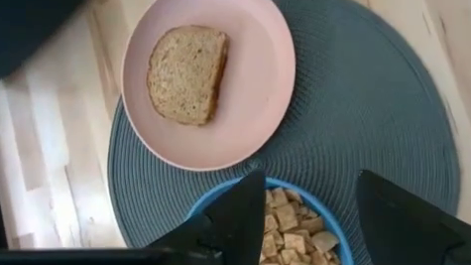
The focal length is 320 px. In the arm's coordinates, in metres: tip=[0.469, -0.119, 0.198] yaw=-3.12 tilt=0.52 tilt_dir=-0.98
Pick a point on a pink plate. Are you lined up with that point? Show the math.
Pink plate: pixel (216, 1)
Going straight down, the gripper lands at: (358, 165)
Gap right in the picture ≈ -0.137 m
Gap up in the picture ≈ 0.168 m
Picture right, in the arm's axes = (cos(yaw), sin(yaw)) = (cos(-3.12), sin(-3.12)) = (-1.000, -0.022)
Picture up, in the arm's axes = (-sin(yaw), cos(yaw)) = (0.022, -1.000)
Move = gap right · picture right + gap up · picture up = -0.137 · (-1.000, -0.022) + 0.168 · (0.022, -1.000) = (0.141, -0.165) m
Goal = tip + move = (0.469, -0.119) + (0.141, -0.165) = (0.610, -0.284) m
Length of the move = √(0.141² + (-0.165)²) = 0.217 m
Lined up (within 0.02 m)? 0.217 ≥ 0.02, so no
